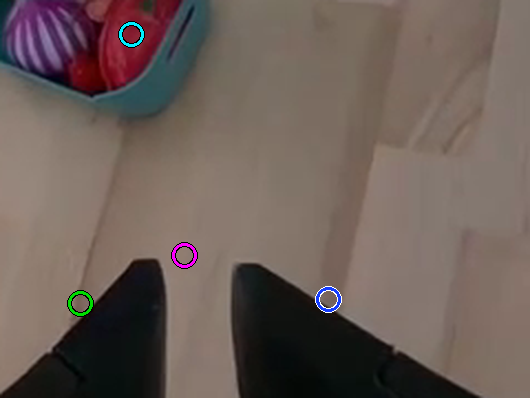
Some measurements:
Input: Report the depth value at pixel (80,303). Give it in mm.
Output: 388 millimetres
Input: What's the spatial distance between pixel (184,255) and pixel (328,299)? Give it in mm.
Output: 78 millimetres
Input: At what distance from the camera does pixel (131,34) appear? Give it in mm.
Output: 377 millimetres
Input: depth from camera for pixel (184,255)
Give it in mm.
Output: 386 millimetres
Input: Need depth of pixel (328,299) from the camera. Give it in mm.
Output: 370 millimetres
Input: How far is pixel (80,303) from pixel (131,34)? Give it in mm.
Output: 151 millimetres
